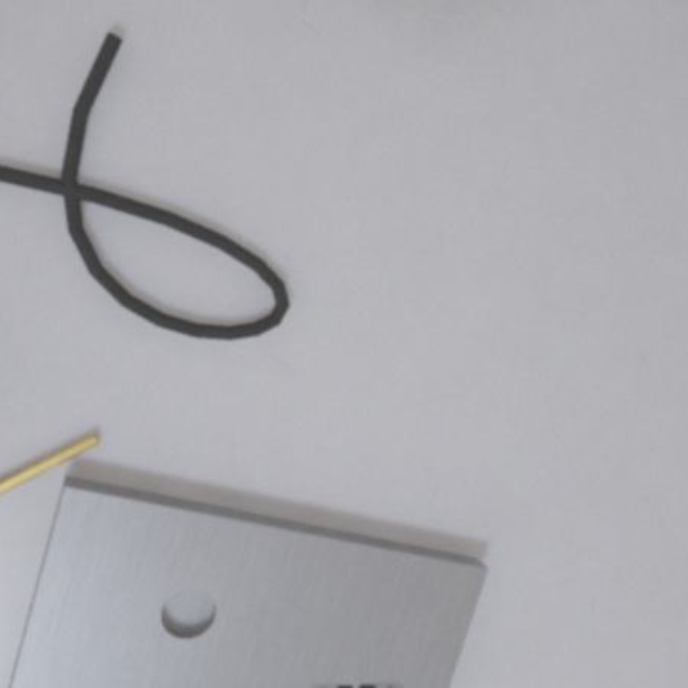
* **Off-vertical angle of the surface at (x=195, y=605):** 90°
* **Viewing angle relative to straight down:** 20°
